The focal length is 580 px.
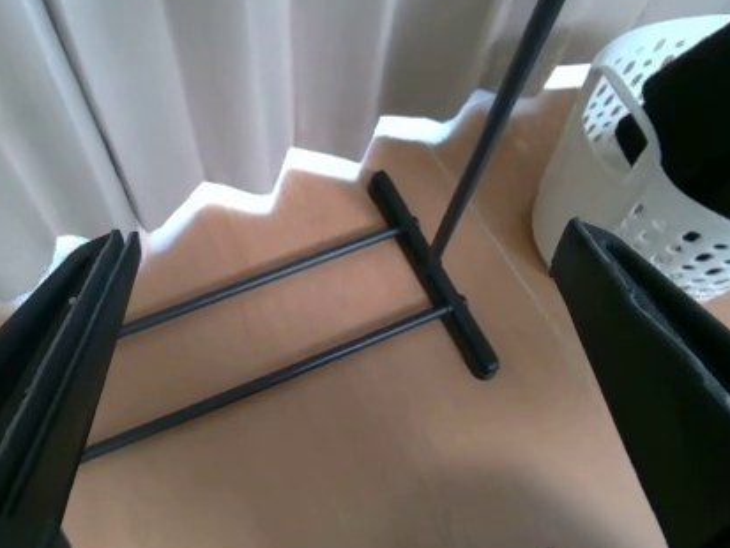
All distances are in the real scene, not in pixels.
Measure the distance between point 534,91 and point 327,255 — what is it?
558 mm

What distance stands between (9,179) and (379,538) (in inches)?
27.93

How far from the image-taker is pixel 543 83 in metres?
1.175

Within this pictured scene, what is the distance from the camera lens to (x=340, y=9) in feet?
2.569

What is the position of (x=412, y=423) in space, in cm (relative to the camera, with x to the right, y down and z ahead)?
(7.0, 22.6, 88.6)

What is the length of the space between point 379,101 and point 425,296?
0.330 m

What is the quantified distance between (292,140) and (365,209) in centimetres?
18.0

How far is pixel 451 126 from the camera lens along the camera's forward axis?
1157 mm

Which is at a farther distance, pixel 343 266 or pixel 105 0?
pixel 343 266

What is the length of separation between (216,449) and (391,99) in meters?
0.672

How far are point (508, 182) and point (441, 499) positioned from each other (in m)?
0.594

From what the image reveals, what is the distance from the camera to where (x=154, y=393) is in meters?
0.856

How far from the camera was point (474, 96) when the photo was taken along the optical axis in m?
1.120

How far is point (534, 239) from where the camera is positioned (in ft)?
3.443

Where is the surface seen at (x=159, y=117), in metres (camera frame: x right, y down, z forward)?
(-0.287, -0.219, 0.780)

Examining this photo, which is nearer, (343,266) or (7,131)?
(7,131)

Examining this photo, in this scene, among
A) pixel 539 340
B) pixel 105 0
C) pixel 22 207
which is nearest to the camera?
pixel 105 0

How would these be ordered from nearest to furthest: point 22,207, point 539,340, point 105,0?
1. point 105,0
2. point 22,207
3. point 539,340

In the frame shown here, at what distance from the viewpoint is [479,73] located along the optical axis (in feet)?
3.484

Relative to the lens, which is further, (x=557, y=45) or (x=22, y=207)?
(x=557, y=45)

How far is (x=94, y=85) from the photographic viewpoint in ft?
2.104

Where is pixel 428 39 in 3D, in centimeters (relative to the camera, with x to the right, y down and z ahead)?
(10.1, -38.1, 95.0)

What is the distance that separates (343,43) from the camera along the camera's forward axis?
0.833 m
